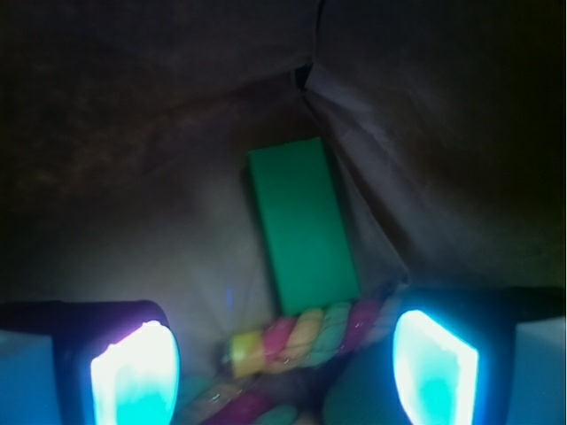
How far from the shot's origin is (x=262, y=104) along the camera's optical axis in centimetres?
12.8

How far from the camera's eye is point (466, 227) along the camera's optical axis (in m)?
0.10

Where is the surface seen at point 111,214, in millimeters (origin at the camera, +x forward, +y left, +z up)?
(114, 62, 1)

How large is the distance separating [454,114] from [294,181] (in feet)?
0.18

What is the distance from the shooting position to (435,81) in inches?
3.13

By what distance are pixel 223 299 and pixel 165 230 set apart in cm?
3.6

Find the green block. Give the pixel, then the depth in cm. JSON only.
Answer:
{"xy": [303, 226], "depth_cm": 11.0}

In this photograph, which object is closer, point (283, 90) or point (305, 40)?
point (305, 40)

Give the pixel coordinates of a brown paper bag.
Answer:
(160, 133)

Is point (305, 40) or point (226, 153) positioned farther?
point (226, 153)

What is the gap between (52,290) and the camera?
0.339 ft

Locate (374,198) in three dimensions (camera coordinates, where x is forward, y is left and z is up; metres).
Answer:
(0.121, -0.043, 0.008)

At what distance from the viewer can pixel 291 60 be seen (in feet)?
0.32

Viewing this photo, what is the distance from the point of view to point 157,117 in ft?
0.36

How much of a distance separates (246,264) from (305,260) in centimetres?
2.5

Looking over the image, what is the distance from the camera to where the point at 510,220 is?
91 mm

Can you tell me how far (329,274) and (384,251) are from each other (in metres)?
0.03

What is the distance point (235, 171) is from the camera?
126 millimetres

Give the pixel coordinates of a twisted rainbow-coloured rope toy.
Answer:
(301,335)
